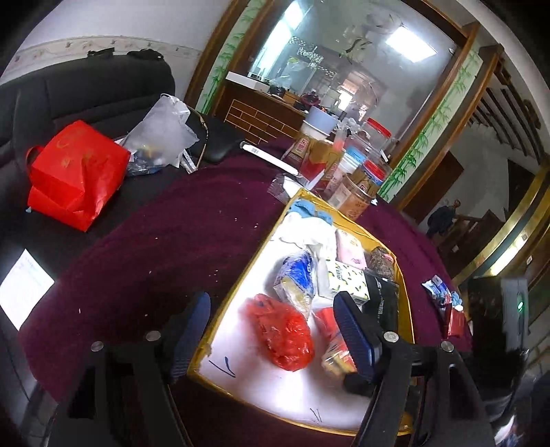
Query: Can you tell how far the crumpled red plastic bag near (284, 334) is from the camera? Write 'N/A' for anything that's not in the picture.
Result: 0.149 m
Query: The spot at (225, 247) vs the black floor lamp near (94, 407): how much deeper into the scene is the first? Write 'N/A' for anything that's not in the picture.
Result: N/A
